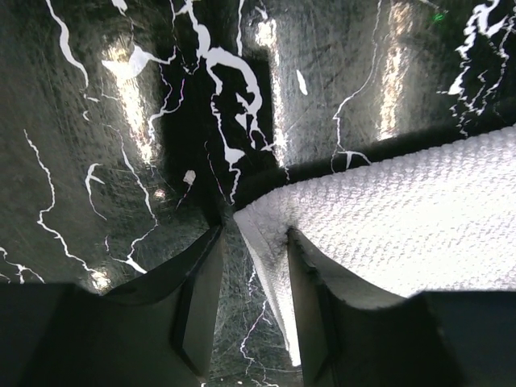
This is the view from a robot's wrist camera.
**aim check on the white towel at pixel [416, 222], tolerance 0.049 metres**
No

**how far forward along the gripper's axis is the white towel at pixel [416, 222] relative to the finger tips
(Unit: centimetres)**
0.7

